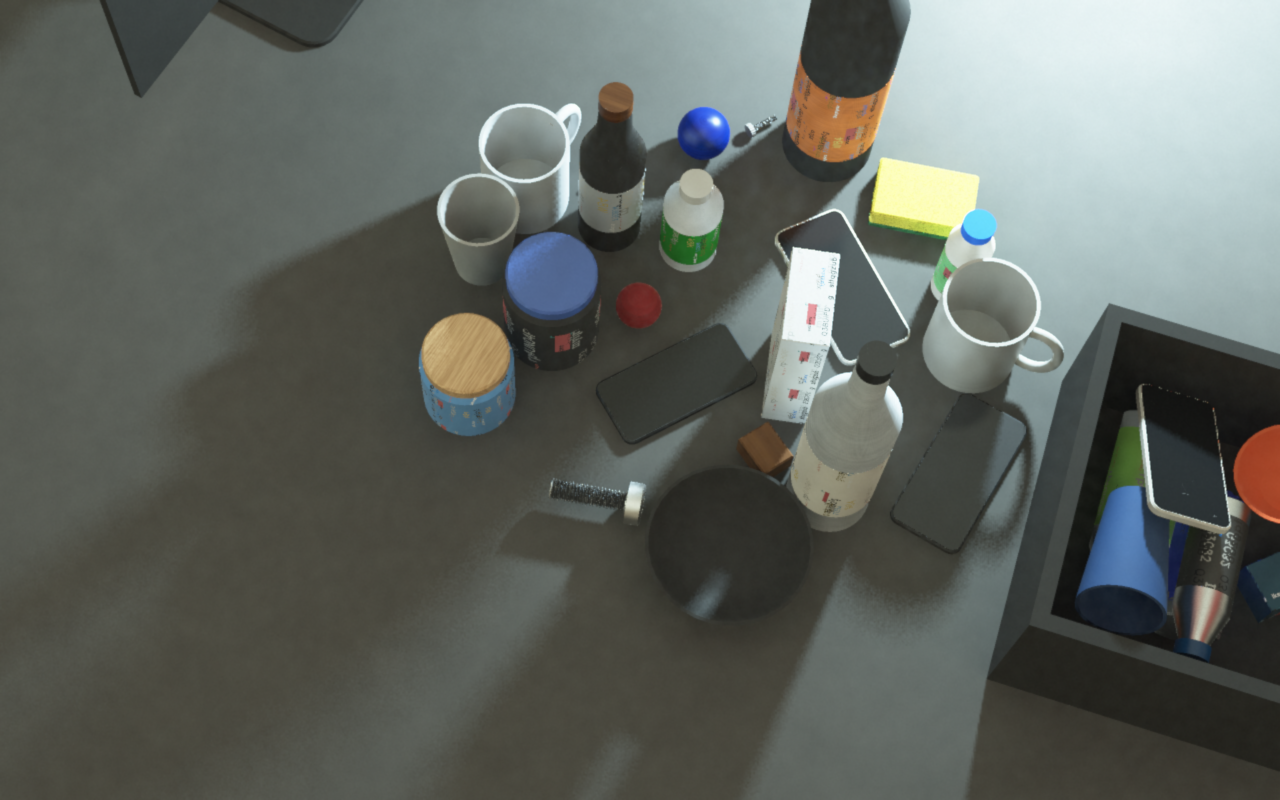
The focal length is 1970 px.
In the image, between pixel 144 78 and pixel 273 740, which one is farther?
pixel 144 78

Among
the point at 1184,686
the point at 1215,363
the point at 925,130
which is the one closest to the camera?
the point at 1184,686

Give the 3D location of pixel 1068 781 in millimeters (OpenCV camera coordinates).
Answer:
(369, 329, 1699)

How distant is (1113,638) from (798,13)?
747 millimetres

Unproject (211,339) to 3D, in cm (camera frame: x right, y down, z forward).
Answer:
(-39.7, -5.6, 182.6)

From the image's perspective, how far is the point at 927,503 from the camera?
1.783 meters

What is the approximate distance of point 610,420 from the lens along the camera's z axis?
5.940 ft

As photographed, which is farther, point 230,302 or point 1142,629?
point 230,302

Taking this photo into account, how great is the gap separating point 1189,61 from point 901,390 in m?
0.479

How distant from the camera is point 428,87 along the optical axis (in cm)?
193.9

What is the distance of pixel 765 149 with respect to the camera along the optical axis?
192.7 centimetres

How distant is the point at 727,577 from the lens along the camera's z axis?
1753 millimetres

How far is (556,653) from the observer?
1724 millimetres

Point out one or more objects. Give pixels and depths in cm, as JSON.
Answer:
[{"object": "mug", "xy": [989, 316], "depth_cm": 186.3}, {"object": "bolt", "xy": [603, 498], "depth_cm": 175.3}]

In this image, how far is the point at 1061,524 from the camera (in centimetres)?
160.8

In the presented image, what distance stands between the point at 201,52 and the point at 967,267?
779 mm

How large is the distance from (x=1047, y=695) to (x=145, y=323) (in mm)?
885

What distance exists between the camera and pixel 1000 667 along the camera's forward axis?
1.691 m
